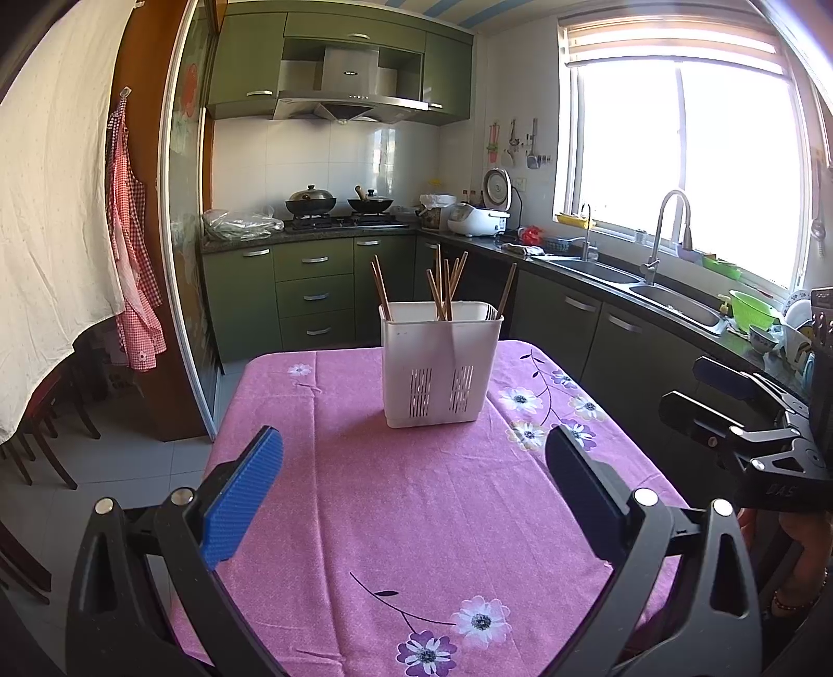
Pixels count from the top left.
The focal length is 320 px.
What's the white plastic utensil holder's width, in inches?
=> 5.3 inches
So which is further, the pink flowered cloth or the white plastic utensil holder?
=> The white plastic utensil holder
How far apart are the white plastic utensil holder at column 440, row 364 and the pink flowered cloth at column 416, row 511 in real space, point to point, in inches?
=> 6.7 inches
